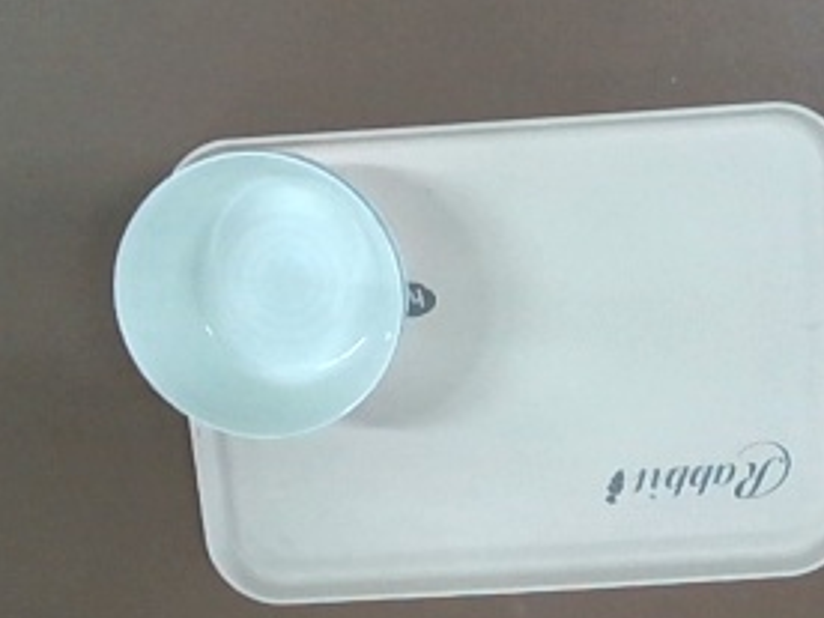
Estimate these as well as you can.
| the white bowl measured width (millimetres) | 121 |
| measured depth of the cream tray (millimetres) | 542 |
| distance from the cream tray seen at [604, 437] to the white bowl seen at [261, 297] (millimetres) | 170 |
